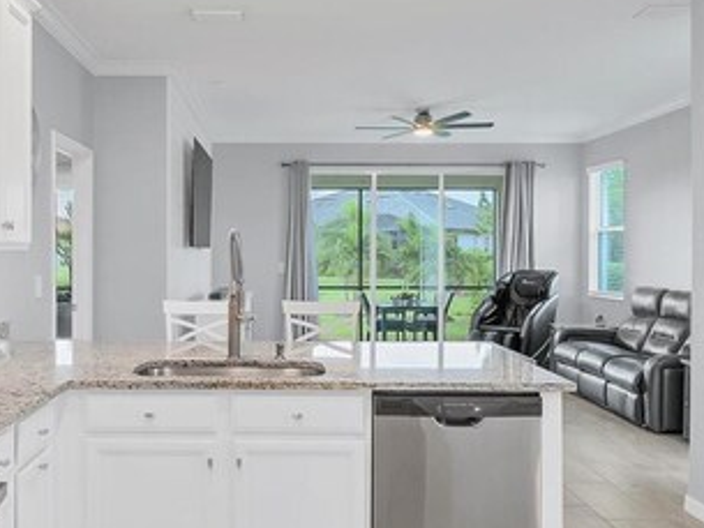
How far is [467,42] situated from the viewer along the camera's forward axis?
507cm

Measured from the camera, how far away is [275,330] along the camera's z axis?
9.20 meters

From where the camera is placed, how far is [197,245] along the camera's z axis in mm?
6761

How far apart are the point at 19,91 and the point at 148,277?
8.49 feet

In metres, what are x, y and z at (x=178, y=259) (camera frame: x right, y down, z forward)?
(-1.35, -0.03, 5.97)

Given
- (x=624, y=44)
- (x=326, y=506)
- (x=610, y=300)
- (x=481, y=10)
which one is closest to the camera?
(x=326, y=506)

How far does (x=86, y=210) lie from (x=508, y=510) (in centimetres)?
351

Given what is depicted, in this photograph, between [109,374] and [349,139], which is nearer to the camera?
[109,374]

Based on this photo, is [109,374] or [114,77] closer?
[109,374]

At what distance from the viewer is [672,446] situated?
218 inches

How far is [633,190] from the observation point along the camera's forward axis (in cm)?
821

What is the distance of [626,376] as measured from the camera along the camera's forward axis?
6192 millimetres

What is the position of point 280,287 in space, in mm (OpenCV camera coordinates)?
(-860, 274, 9184)

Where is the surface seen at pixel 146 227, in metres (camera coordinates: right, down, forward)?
(-1.43, -0.26, 5.33)

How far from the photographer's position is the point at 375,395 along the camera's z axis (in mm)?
2717

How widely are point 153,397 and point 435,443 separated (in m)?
0.98

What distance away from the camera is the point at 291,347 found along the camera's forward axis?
11.1ft

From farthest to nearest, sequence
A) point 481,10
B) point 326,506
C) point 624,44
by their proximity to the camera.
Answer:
point 624,44 → point 481,10 → point 326,506

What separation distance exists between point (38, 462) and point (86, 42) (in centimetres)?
320

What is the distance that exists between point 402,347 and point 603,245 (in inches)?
247

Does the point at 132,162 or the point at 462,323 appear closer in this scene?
the point at 132,162

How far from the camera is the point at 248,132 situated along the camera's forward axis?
8703mm

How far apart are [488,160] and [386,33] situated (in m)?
4.82
